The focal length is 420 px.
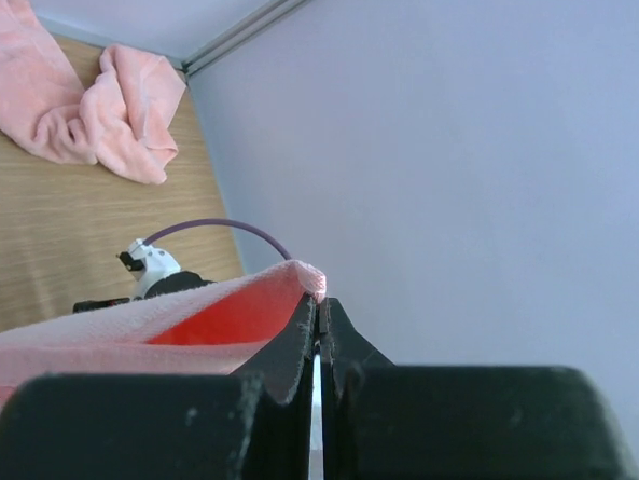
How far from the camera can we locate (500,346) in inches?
27.84

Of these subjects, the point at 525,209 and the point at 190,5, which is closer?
the point at 525,209

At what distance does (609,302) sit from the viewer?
621 millimetres

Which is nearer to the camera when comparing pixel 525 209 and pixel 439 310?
pixel 525 209

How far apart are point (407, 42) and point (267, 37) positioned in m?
0.296

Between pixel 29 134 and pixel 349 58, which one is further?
pixel 349 58

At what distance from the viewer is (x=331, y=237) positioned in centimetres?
84.2

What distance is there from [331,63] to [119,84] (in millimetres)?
376

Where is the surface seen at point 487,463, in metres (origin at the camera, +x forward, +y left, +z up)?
(0.029, -0.012, -0.016)

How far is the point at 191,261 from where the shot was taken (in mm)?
795

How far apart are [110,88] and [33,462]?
757 mm

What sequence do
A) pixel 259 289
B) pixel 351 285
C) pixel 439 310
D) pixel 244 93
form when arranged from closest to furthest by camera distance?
pixel 259 289
pixel 439 310
pixel 351 285
pixel 244 93

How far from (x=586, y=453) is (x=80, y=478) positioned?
0.036m

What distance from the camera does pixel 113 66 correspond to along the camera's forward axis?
0.736 m

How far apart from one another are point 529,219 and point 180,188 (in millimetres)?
628

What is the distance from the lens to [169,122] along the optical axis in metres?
0.832

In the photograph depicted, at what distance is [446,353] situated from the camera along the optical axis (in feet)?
2.464

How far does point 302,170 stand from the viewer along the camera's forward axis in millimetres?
858

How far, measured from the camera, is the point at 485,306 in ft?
2.332

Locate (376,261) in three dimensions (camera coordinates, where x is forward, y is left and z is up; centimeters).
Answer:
(79.9, -10.8, -4.1)

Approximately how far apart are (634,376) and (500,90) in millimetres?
485

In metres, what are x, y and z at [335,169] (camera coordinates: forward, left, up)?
(0.823, -0.032, 0.135)

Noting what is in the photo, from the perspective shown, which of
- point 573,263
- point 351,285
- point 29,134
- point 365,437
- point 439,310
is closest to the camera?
point 365,437
